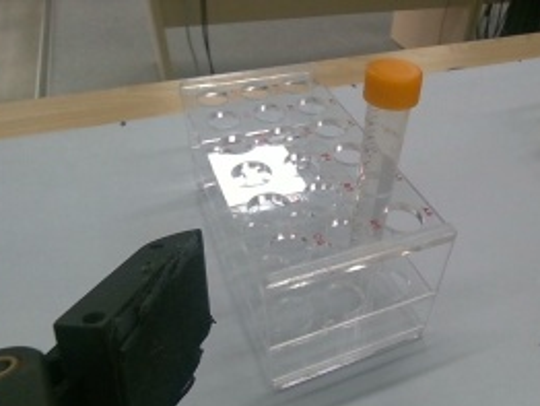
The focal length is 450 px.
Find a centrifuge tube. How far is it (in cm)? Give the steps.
Pixel: (392, 77)
Edge pixels: (375, 238), (395, 60)
Span in pixels = √((395 − 375)² + (238 − 60)²) = 179 px
Real span ≈ 6.6 cm
Distance from the camera = focal length × real span / span in pixels = 450 × 6.6 / 179 = 16.6 cm
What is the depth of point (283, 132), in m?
0.223
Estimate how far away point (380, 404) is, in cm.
19.9
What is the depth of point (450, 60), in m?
0.514
